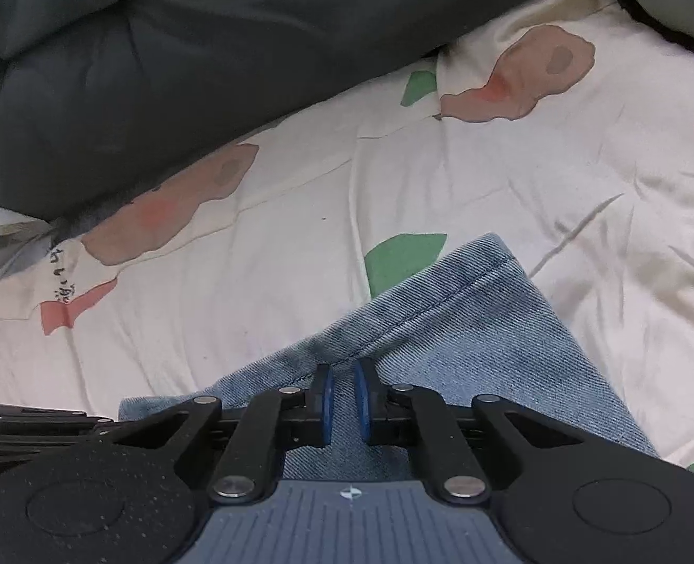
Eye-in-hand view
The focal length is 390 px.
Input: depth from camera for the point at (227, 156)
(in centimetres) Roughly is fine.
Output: About 35 centimetres
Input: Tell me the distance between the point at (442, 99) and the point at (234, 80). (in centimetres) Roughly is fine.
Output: About 19 centimetres
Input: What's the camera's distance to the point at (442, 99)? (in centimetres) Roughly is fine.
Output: About 30 centimetres
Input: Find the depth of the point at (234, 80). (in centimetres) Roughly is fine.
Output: About 33 centimetres
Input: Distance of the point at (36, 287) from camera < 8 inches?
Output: No
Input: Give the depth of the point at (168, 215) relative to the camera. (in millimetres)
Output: About 326 millimetres
